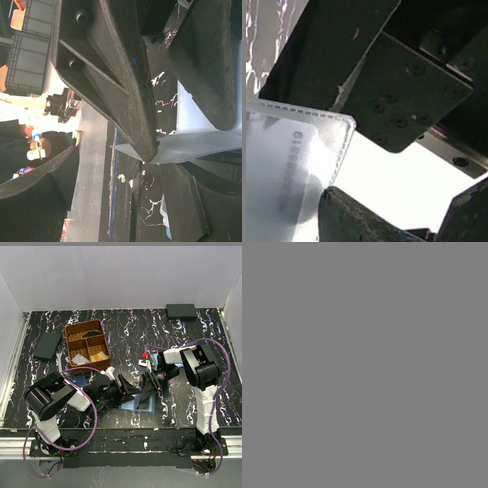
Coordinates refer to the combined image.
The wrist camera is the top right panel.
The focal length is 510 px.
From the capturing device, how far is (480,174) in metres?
0.21

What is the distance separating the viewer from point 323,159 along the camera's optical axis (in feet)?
0.46

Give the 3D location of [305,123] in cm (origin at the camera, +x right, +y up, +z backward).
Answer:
(-1.7, -0.1, -13.9)

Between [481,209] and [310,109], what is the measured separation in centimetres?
7.0

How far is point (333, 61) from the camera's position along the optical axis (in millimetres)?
149

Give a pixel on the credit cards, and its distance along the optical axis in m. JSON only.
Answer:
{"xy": [252, 143], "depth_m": 0.138}

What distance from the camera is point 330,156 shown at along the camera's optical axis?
14.1cm

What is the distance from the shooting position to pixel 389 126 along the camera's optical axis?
198mm

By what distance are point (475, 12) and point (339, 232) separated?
85mm

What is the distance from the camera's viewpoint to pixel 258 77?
273mm

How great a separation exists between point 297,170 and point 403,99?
2.35 inches

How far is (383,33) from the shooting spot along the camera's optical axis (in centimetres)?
17.0

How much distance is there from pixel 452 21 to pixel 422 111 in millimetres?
32

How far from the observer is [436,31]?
0.18 meters

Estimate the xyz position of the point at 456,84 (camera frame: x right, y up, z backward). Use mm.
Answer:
(27, 12, -178)
